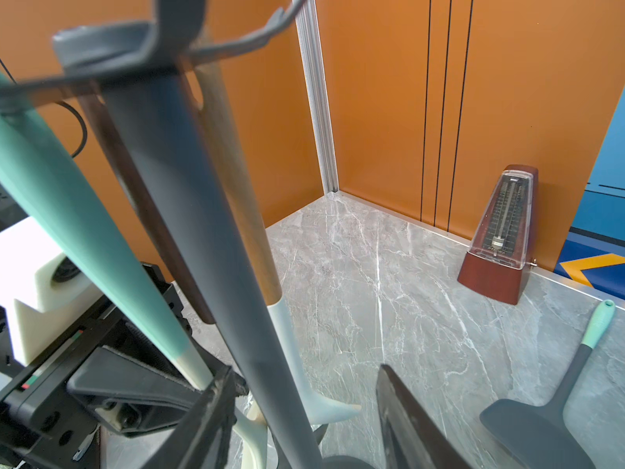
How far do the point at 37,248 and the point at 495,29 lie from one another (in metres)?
0.594

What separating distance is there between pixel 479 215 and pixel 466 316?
236 millimetres

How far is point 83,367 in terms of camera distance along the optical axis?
0.428 ft

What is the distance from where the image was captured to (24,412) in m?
0.117

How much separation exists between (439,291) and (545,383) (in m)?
0.178

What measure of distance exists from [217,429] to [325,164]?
0.864 meters

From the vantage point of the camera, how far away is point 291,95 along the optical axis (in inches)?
29.49

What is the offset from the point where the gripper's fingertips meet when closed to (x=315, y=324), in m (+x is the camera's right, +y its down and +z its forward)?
(0.006, 0.105, 0.391)

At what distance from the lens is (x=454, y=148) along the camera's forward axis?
55.4 centimetres

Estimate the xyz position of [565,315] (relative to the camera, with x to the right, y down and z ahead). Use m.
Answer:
(0.394, 0.117, 0.422)

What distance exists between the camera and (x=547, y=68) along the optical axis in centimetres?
39.4

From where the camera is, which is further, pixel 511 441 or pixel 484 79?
pixel 484 79

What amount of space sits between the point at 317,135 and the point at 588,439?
2.610 feet

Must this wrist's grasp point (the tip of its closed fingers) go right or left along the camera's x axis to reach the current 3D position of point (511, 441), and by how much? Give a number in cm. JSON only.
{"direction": "right", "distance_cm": 21.2}

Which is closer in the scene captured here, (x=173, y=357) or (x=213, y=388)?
(x=213, y=388)

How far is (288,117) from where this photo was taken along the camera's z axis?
76.5 cm

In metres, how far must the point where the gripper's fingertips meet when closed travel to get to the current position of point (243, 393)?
0.079

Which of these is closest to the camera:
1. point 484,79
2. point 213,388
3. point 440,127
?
point 213,388

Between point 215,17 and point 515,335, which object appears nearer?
point 515,335

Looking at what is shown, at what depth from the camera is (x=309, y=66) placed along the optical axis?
73.7 cm

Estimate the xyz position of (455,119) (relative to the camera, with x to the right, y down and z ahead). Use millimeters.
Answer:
(283, -215, 527)

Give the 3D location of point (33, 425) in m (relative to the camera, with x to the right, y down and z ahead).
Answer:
(-0.127, 0.081, 0.118)

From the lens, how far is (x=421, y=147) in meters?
0.612

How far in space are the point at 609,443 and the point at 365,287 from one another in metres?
0.341

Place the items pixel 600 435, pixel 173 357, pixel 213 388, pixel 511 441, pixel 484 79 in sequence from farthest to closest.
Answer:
pixel 484 79
pixel 600 435
pixel 511 441
pixel 173 357
pixel 213 388

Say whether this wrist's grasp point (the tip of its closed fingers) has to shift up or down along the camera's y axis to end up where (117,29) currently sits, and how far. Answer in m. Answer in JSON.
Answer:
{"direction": "up", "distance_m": 0.087}

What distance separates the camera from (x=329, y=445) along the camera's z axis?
1.118 ft
